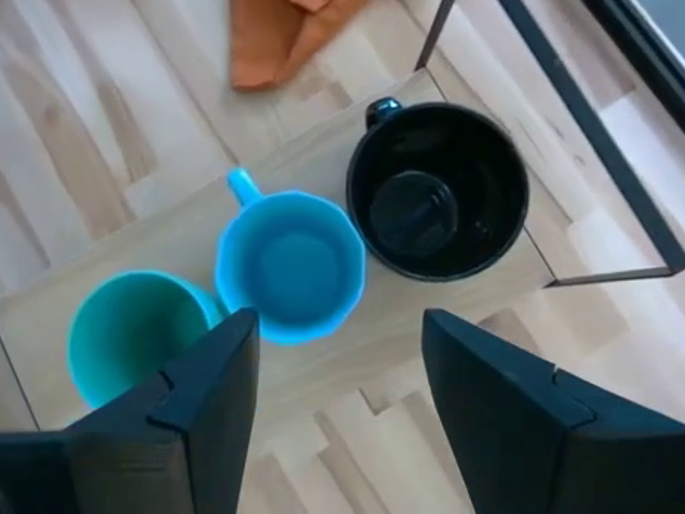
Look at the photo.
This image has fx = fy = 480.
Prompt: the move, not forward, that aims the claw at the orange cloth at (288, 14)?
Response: left by 0.030 metres and up by 0.104 metres

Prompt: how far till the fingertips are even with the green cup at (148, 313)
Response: 0.174 metres

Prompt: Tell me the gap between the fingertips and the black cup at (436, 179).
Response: 0.285 metres

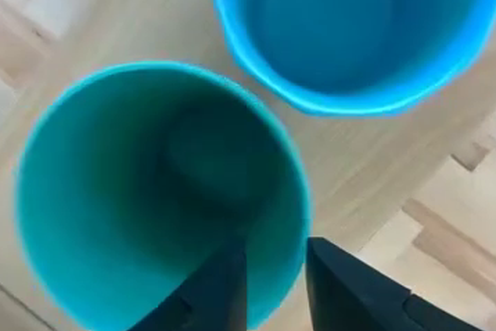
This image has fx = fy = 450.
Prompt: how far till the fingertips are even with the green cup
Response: 0.124 metres

